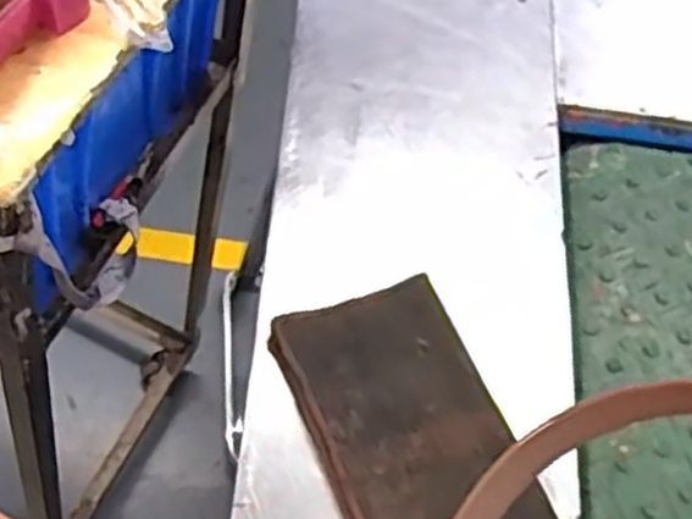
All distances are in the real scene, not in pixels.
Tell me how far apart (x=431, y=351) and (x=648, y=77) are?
368 mm

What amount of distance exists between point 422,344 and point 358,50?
27.1 centimetres

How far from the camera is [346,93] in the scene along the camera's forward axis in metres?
0.737

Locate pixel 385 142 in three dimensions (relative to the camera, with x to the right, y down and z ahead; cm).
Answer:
(2.5, -8.7, 72.4)

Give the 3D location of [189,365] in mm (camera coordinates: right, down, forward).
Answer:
(-262, 176, 1495)

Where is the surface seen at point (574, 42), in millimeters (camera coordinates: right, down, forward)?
(181, -178, 829)

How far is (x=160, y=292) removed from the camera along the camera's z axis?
1.536 m

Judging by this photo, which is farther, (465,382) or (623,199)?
(623,199)

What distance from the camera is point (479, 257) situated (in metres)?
0.702

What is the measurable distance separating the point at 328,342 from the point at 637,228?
27.6cm

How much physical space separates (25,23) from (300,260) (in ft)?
0.991

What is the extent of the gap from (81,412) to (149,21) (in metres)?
1.146

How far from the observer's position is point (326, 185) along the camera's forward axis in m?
0.693

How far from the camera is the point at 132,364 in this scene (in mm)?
1457

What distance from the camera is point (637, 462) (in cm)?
64.5

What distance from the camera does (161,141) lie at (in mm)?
818

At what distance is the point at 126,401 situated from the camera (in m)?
1.474

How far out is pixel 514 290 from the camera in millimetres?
694

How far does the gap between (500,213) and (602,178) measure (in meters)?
0.107
